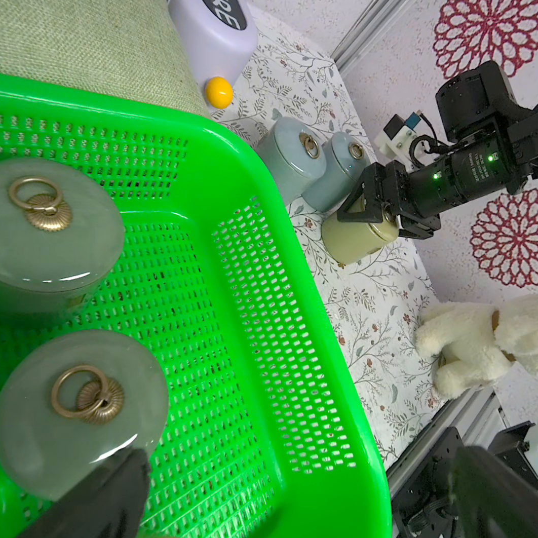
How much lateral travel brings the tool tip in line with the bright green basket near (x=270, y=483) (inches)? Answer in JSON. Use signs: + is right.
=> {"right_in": -1.4}
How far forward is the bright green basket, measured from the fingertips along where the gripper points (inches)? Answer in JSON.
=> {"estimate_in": 5.3}
